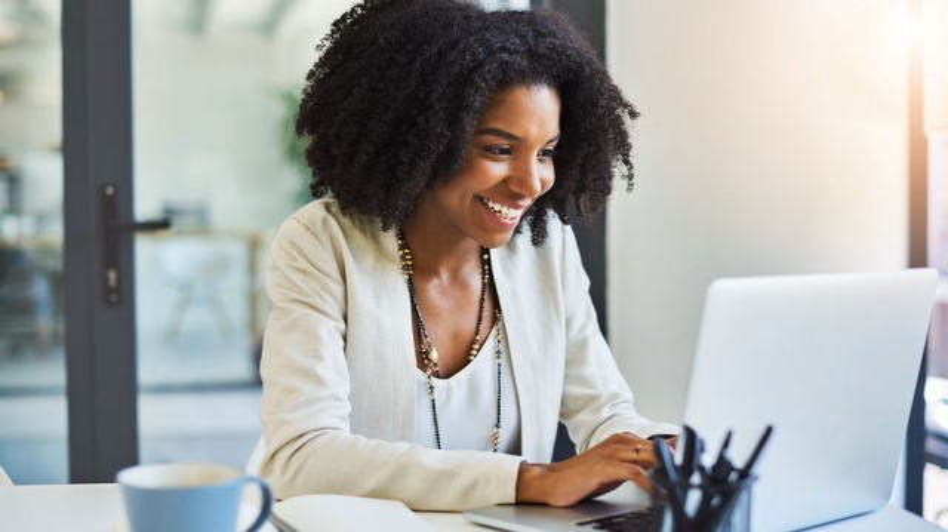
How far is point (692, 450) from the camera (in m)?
0.888
